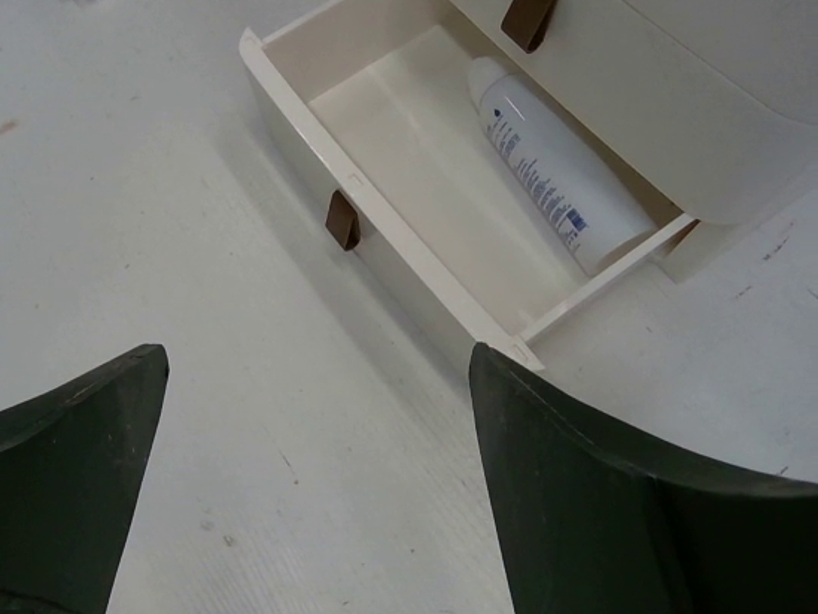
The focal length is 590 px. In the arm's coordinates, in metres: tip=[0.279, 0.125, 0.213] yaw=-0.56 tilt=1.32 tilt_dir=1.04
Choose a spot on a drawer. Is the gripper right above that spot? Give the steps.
Drawer: pixel (359, 85)
Where the gripper would land: (360, 470)
Offset right in the image ≈ 0.002 m
Offset up in the image ≈ 0.272 m
Image right, in the arm's axes = (cos(yaw), sin(yaw)) = (cos(-0.56), sin(-0.56)) = (0.847, -0.531)
Image up, in the arm's axes = (-sin(yaw), cos(yaw)) = (0.531, 0.847)
Move = offset right × image right + offset up × image up = 0.002 × (0.847, -0.531) + 0.272 × (0.531, 0.847) = (0.146, 0.229) m
Goal = tip + move = (0.279, 0.125) + (0.146, 0.229) = (0.425, 0.354) m
Distance to move = √(0.146² + 0.229²) = 0.272 m
Lined up (within 0.02 m)? 0.272 ≥ 0.02, so no
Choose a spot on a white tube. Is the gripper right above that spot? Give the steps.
White tube: pixel (574, 190)
Where the gripper would land: (360, 470)
Offset right in the image ≈ 0.127 m
Offset up in the image ≈ 0.151 m
Image right, in the arm's axes = (cos(yaw), sin(yaw)) = (cos(-0.56), sin(-0.56)) = (0.847, -0.531)
Image up, in the arm's axes = (-sin(yaw), cos(yaw)) = (0.531, 0.847)
Move = offset right × image right + offset up × image up = 0.127 × (0.847, -0.531) + 0.151 × (0.531, 0.847) = (0.188, 0.060) m
Goal = tip + move = (0.279, 0.125) + (0.188, 0.060) = (0.467, 0.185) m
Distance to move = √(0.188² + 0.060²) = 0.197 m
Lined up (within 0.02 m)? 0.197 ≥ 0.02, so no
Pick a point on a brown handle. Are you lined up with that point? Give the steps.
Brown handle: pixel (525, 23)
Where the gripper would land: (360, 470)
Offset right in the image ≈ 0.090 m
Offset up in the image ≈ 0.196 m
Image right, in the arm's axes = (cos(yaw), sin(yaw)) = (cos(-0.56), sin(-0.56)) = (0.847, -0.531)
Image up, in the arm's axes = (-sin(yaw), cos(yaw)) = (0.531, 0.847)
Move = offset right × image right + offset up × image up = 0.090 × (0.847, -0.531) + 0.196 × (0.531, 0.847) = (0.180, 0.118) m
Goal = tip + move = (0.279, 0.125) + (0.180, 0.118) = (0.459, 0.243) m
Distance to move = √(0.180² + 0.118²) = 0.215 m
Lined up (within 0.02 m)? 0.215 ≥ 0.02, so no
